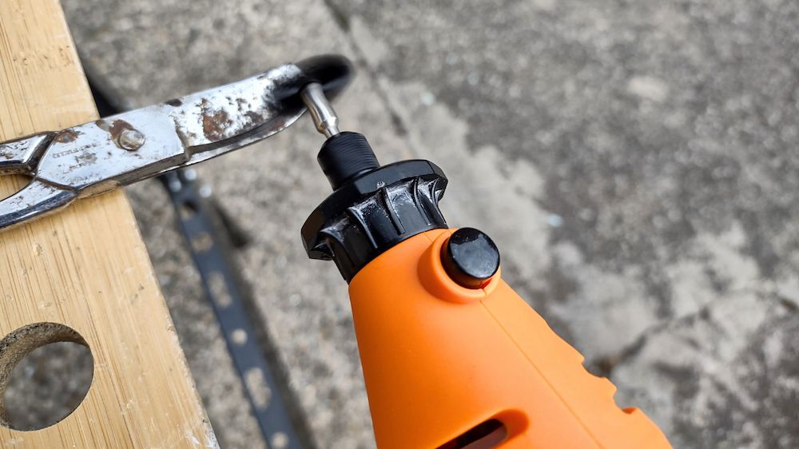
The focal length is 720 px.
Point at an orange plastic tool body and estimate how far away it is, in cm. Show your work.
Location: (475, 363)
Opposite edges: (350, 296), (669, 447)
Size in the image = √((669 − 350)² + (447 − 296)²) = 353 px
True size ≈ 6.3 cm
Distance from the camera = focal length × true size / size in the image = 720 × 6.3 / 353 = 12.8 cm
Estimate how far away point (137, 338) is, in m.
0.14
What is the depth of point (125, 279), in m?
0.14
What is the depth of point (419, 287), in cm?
13.0
